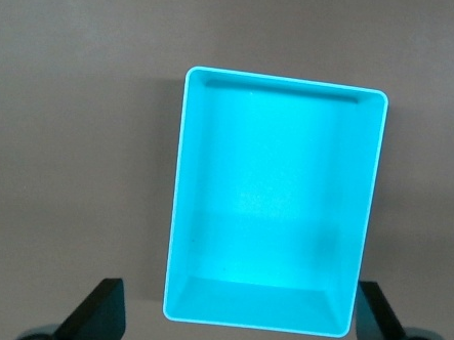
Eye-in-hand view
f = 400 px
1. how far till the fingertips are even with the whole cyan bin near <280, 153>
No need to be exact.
Around 41 cm
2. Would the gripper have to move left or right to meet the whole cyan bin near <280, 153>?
Right
